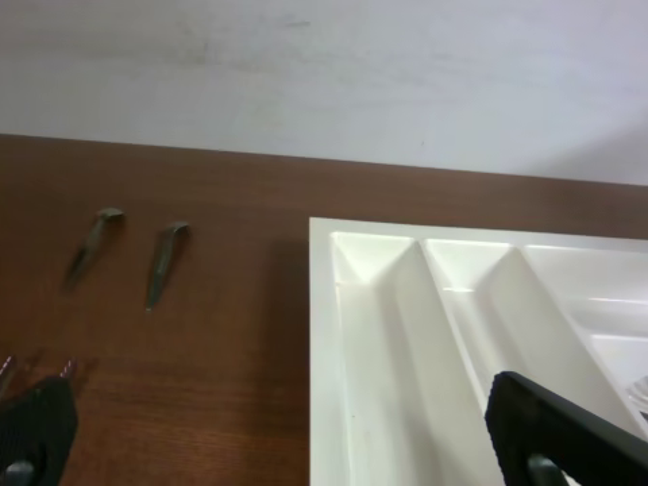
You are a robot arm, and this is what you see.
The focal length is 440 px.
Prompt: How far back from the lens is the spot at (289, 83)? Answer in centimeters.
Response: 56.9 cm

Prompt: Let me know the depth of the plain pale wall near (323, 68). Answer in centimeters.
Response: 56.1 cm

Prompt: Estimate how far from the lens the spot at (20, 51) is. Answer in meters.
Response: 0.541 m

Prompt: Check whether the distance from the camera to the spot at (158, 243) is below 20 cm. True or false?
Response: false

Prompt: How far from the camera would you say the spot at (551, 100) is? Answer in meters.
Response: 0.584 m

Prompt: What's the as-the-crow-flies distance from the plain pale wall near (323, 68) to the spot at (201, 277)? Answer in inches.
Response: 13.0 in

